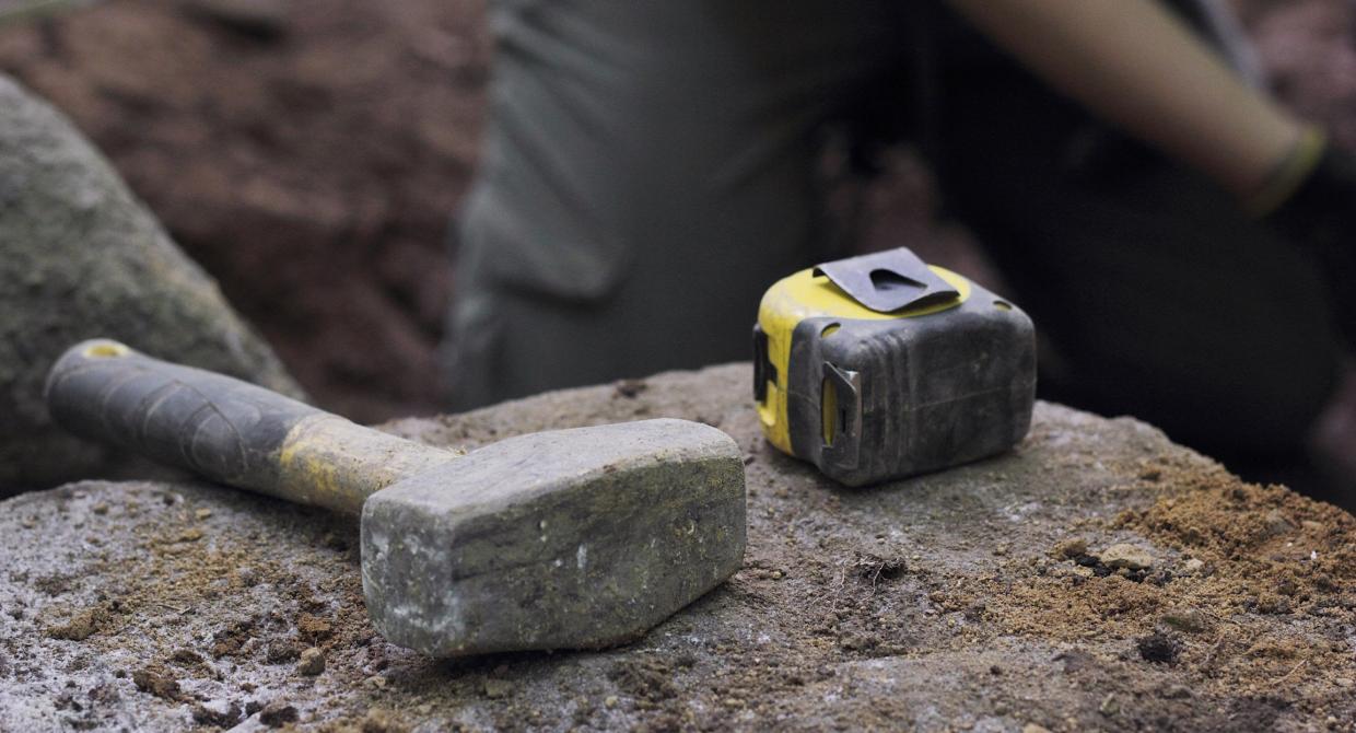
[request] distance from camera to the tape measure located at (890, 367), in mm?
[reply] 624 millimeters
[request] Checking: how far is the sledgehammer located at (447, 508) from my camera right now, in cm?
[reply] 54.1 centimeters
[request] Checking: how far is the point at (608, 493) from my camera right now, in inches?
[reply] 22.0 inches
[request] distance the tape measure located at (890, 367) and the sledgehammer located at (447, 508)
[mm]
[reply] 154 millimeters
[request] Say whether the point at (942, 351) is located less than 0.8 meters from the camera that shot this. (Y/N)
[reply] Y
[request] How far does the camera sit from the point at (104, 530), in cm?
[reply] 63.9 centimeters
